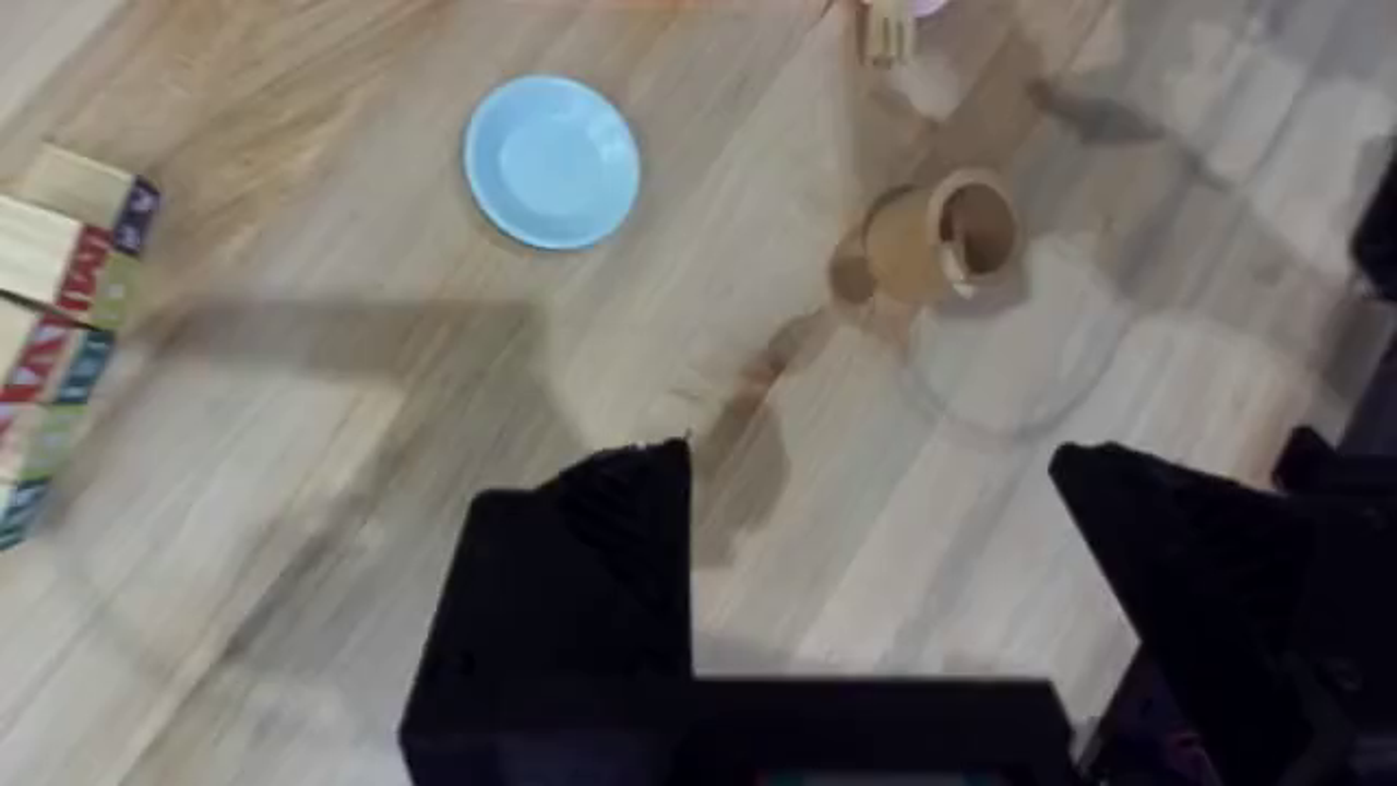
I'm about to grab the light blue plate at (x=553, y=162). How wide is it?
Approximately 8 cm.
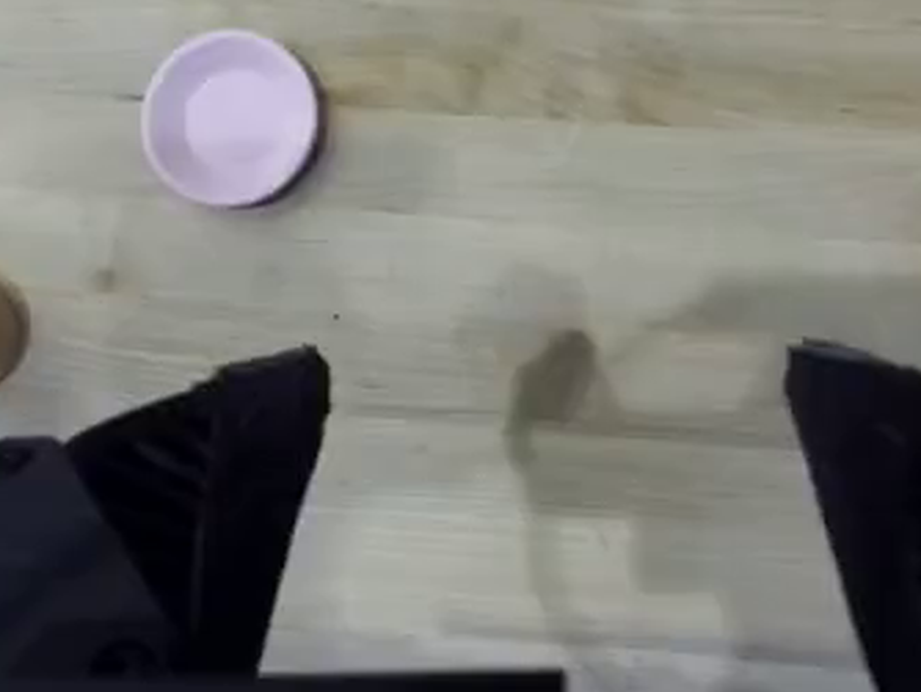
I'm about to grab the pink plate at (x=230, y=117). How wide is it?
Approximately 8 cm.
